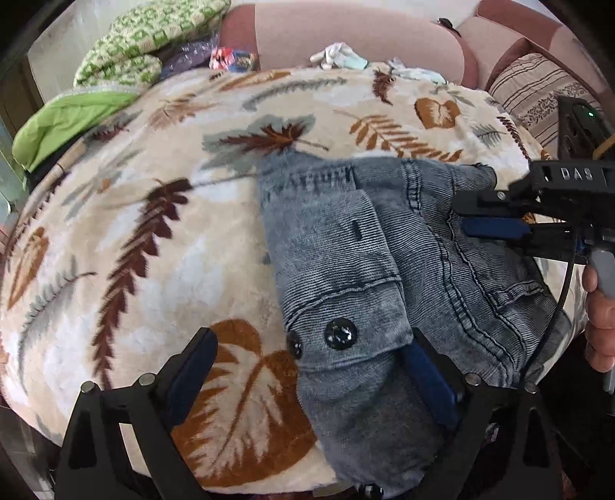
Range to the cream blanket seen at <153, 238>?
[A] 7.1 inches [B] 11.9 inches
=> [A] 7.1 inches
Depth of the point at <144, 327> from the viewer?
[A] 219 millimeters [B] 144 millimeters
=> [B] 144 millimeters
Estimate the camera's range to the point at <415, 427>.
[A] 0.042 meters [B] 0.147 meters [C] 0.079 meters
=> [C] 0.079 meters
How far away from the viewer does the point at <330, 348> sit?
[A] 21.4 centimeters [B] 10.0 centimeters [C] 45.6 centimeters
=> [B] 10.0 centimeters
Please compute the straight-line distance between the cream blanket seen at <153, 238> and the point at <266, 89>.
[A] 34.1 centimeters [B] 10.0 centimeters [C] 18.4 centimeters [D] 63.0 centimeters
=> [A] 34.1 centimeters
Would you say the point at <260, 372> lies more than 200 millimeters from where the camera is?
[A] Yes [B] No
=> [B] No
